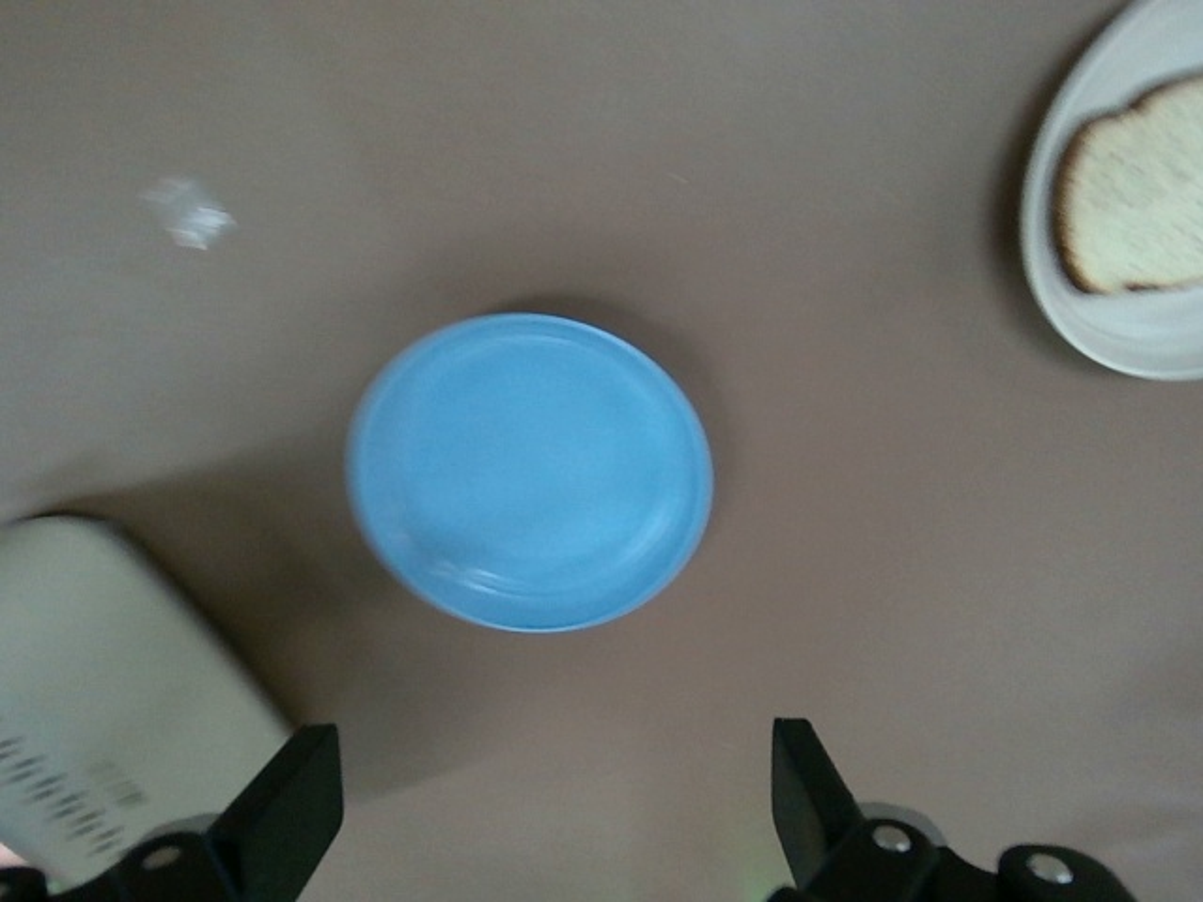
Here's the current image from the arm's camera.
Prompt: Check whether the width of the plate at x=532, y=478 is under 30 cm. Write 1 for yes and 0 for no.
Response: 1

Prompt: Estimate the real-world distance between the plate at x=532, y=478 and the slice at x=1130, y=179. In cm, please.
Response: 34.3 cm

